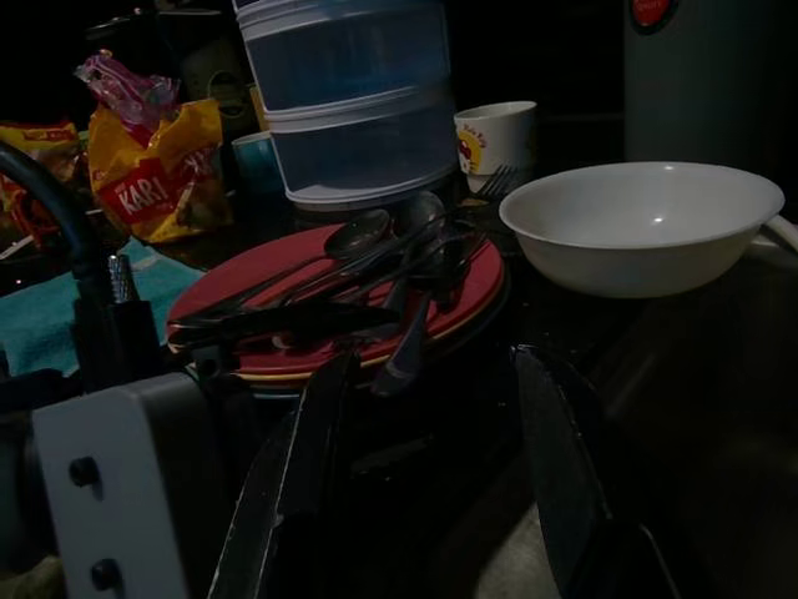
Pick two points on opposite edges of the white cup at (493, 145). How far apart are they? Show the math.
Physical span ~ 7.6 cm
Opposite edges: (459, 150), (535, 141)
Span in the image = sqrt((535 - 459)**2 + (150 - 141)**2) = 77 px
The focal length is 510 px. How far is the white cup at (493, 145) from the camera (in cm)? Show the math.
Depth = focal length * physical span / span in the image = 510 * 7.6 / 77 = 50.3 cm
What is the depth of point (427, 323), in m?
0.260
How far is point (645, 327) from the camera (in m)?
0.287
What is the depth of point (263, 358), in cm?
25.6
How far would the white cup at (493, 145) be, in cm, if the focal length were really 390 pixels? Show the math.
Depth = focal length * physical span / span in the image = 390 * 7.6 / 77 = 38.5 cm
